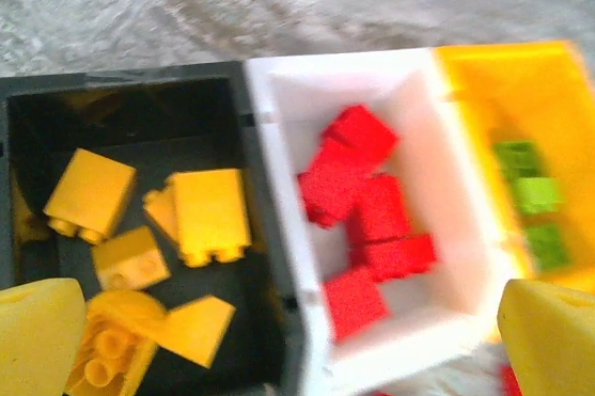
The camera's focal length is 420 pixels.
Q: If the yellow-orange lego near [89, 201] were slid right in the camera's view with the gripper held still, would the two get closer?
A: yes
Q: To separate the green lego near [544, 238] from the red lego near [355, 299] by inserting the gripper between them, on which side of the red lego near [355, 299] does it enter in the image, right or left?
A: right
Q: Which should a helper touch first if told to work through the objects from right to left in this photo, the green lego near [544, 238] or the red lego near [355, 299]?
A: the green lego
